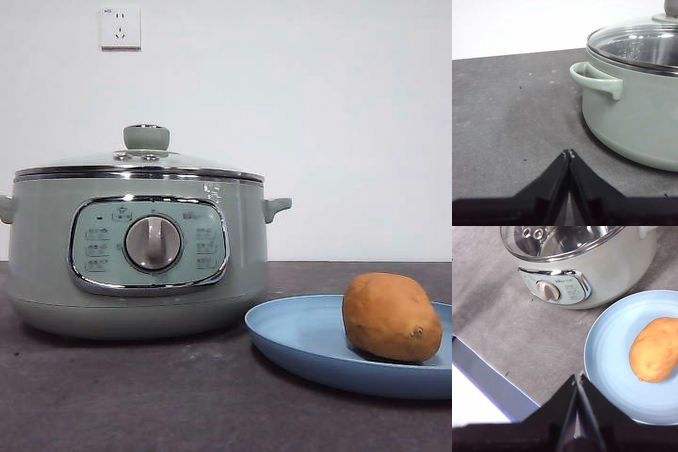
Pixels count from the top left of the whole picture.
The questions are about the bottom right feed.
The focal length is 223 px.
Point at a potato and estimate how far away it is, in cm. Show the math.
Location: (658, 348)
Endpoints: (639, 379), (677, 318)
Span in the image = sqrt((677 - 639)**2 + (379 - 318)**2) = 72 px
Actual span ~ 9.4 cm
Depth = focal length * actual span / span in the image = 223 * 9.4 / 72 = 29.1 cm
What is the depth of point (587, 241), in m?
0.453
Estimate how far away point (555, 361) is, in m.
0.381
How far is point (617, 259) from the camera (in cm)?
30.6
